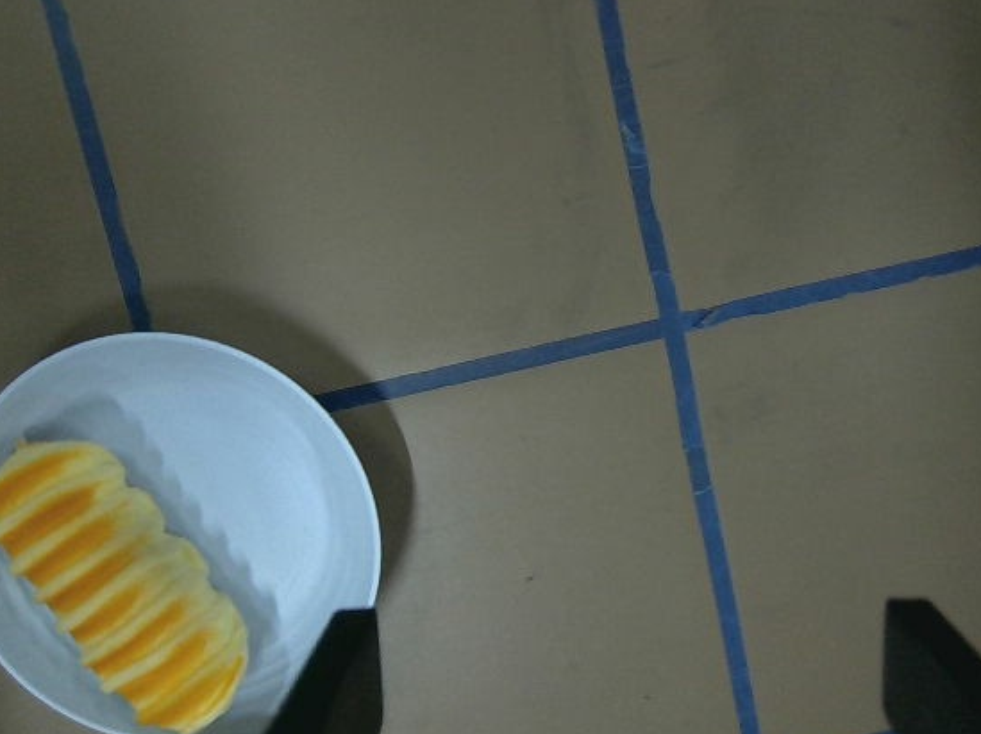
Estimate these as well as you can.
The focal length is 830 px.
Q: lateral offset of the bread from the end effector's fingertips.
Answer: 20.7 cm left.
How far forward of the tool tip is the bread, along the tool axis?
Answer: About 20.0 cm.
